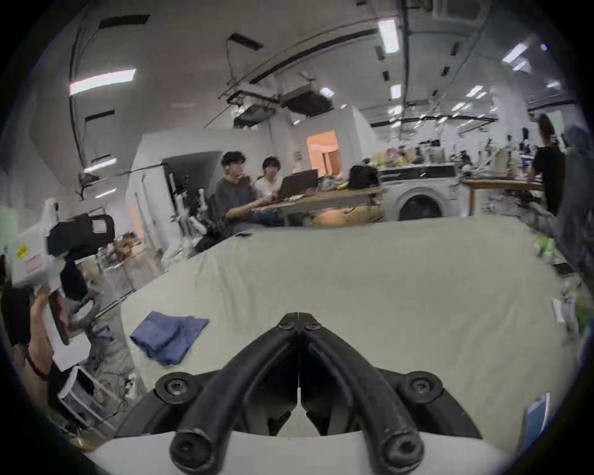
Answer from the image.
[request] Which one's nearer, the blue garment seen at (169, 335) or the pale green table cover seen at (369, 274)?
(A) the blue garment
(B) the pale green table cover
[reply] A
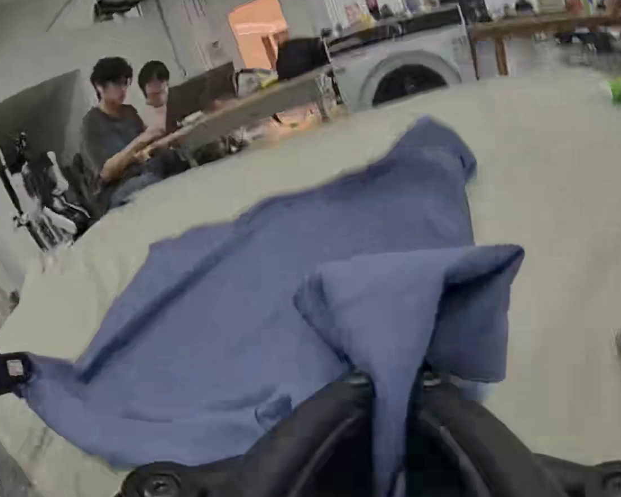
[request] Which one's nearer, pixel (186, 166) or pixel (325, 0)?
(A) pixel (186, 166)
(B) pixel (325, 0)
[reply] A
